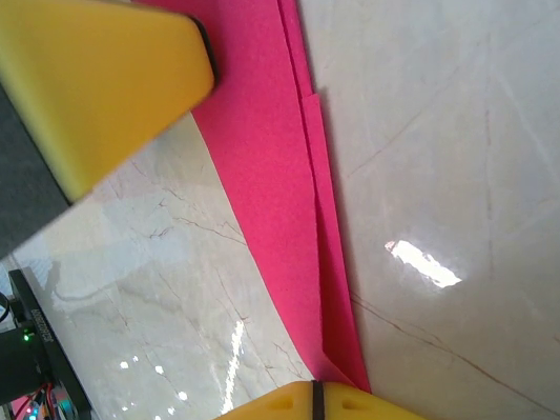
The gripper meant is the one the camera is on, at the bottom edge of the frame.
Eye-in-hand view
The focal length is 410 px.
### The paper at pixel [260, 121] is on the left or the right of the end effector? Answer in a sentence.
The lateral correction needed for the paper at pixel [260, 121] is to the left.

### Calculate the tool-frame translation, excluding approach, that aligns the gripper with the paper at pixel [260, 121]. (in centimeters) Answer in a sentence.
To line the gripper up with the paper at pixel [260, 121] in its own frame, it should move 1 centimeter left and 6 centimeters up.

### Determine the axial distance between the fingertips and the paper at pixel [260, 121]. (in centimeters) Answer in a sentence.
Ignoring sideways offset, the paper at pixel [260, 121] is ahead of the fingertips along the gripper's pointing direction by 2 centimeters.

